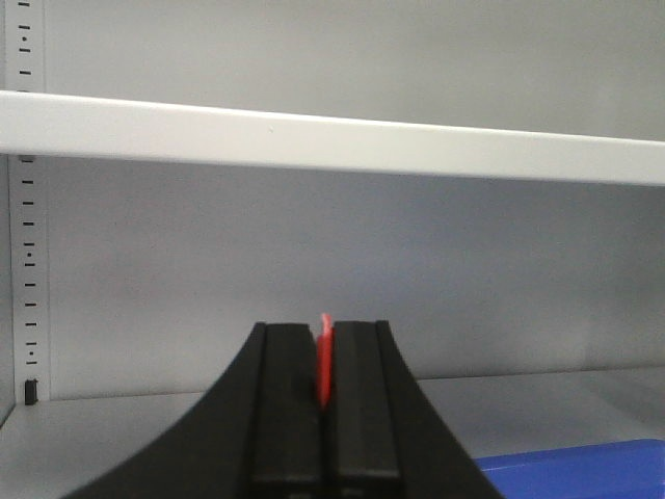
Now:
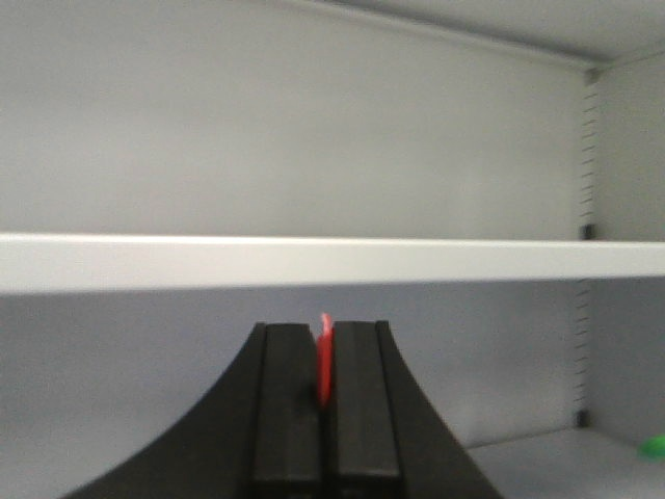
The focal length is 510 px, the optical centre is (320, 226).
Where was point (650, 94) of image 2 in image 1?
out of view
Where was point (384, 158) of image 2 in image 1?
[516, 60]
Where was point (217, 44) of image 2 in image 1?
out of view
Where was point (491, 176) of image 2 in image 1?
[640, 84]
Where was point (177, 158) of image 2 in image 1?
[296, 57]
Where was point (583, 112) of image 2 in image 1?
out of view
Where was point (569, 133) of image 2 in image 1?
out of view
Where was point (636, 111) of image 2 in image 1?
out of view
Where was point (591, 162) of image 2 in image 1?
out of view
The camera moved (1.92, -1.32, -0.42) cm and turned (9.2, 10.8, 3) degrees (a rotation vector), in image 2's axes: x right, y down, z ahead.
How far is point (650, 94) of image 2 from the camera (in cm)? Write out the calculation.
Same point in image 1: out of view, so can't triangulate
Depth by eye ~ 69.5 cm
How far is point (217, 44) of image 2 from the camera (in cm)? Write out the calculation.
Same point in image 1: out of view, so can't triangulate
Depth by eye ~ 55.1 cm
